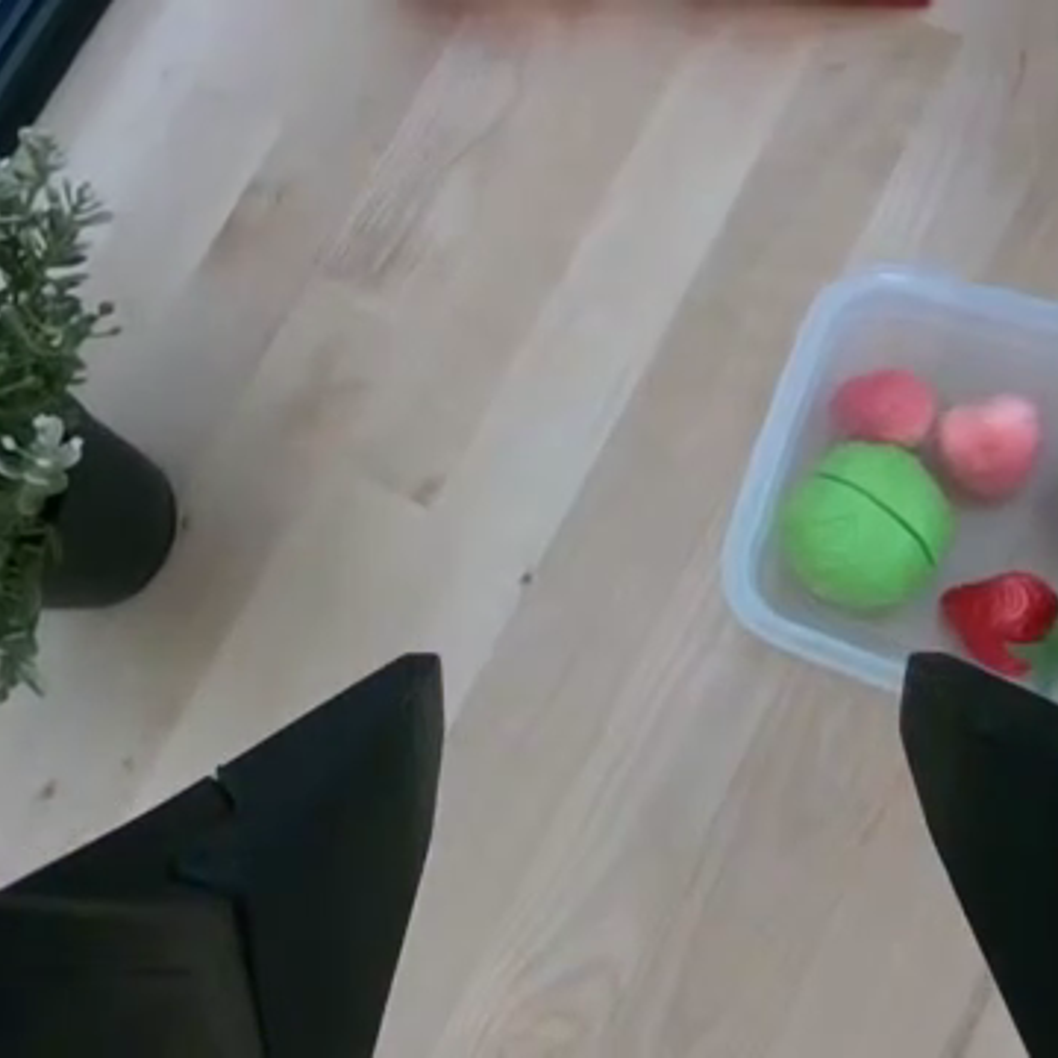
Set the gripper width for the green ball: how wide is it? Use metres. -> 0.052 m
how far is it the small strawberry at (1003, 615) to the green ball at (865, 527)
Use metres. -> 0.049 m
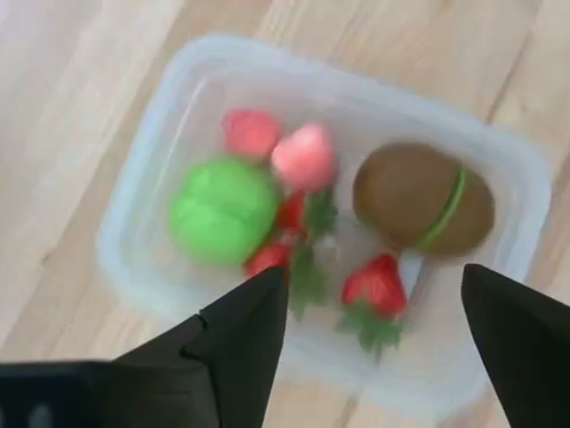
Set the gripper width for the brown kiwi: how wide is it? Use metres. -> 0.061 m
